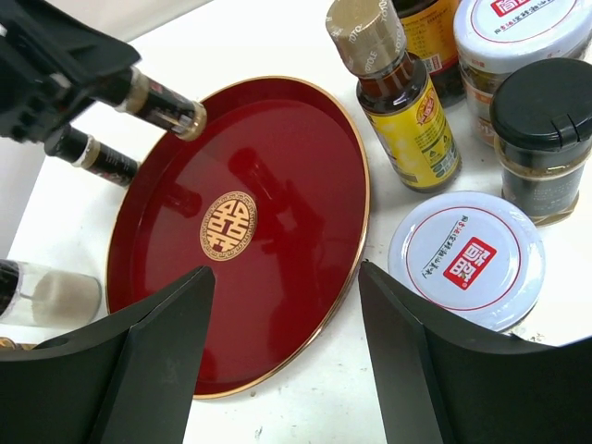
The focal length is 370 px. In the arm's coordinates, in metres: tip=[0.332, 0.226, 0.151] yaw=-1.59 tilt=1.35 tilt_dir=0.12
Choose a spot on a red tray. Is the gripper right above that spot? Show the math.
Red tray: pixel (262, 201)
Where the gripper would land: (386, 321)
Gap right in the image ≈ -0.102 m
Gap up in the image ≈ 0.118 m
Image right, in the arm's axes = (cos(yaw), sin(yaw)) = (cos(-1.59), sin(-1.59)) = (-0.019, -1.000)
Image up, in the arm's axes = (-sin(yaw), cos(yaw)) = (1.000, -0.019)
Move = gap right × image right + gap up × image up = -0.102 × (-0.019, -1.000) + 0.118 × (1.000, -0.019) = (0.120, 0.100) m
Target = tip + move = (0.332, 0.226) + (0.120, 0.100) = (0.452, 0.326) m
Distance to move = √(0.120² + 0.100²) = 0.156 m
Lined up (within 0.02 m)? 0.156 ≥ 0.02, so no
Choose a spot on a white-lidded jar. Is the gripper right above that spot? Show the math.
White-lidded jar: pixel (502, 36)
Where the gripper would land: (386, 321)
Gap right in the image ≈ 0.103 m
Gap up in the image ≈ 0.107 m
Image right, in the arm's axes = (cos(yaw), sin(yaw)) = (cos(-1.59), sin(-1.59)) = (-0.019, -1.000)
Image up, in the arm's axes = (-sin(yaw), cos(yaw)) = (1.000, -0.019)
Move = gap right × image right + gap up × image up = 0.103 × (-0.019, -1.000) + 0.107 × (1.000, -0.019) = (0.105, -0.105) m
Target = tip + move = (0.332, 0.226) + (0.105, -0.105) = (0.437, 0.121) m
Distance to move = √(0.105² + (-0.105)²) = 0.148 m
Lined up (within 0.02 m)? 0.148 ≥ 0.02, so no
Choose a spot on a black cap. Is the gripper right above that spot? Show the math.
Black cap: pixel (67, 142)
Where the gripper would land: (386, 321)
Gap right in the image ≈ -0.281 m
Gap up in the image ≈ 0.193 m
Image right, in the arm's axes = (cos(yaw), sin(yaw)) = (cos(-1.59), sin(-1.59)) = (-0.019, -1.000)
Image up, in the arm's axes = (-sin(yaw), cos(yaw)) = (1.000, -0.019)
Move = gap right × image right + gap up × image up = -0.281 × (-0.019, -1.000) + 0.193 × (1.000, -0.019) = (0.198, 0.277) m
Target = tip + move = (0.332, 0.226) + (0.198, 0.277) = (0.530, 0.503) m
Distance to move = √(0.198² + 0.277²) = 0.340 m
Lined up (within 0.02 m)? 0.340 ≥ 0.02, so no
